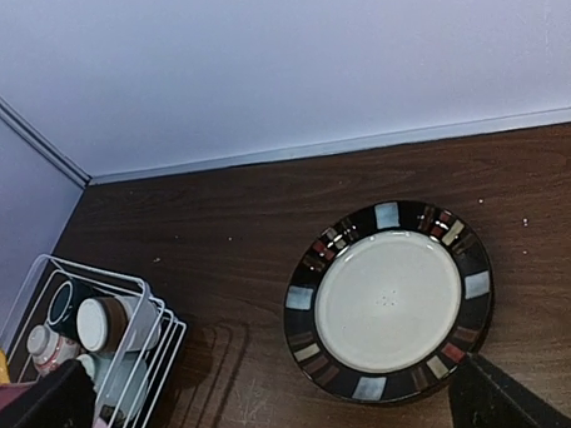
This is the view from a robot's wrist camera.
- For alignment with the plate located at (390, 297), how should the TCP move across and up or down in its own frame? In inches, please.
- Right by 4.9 in, down by 8.1 in.
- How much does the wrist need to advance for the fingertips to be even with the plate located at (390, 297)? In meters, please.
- 0.259 m.
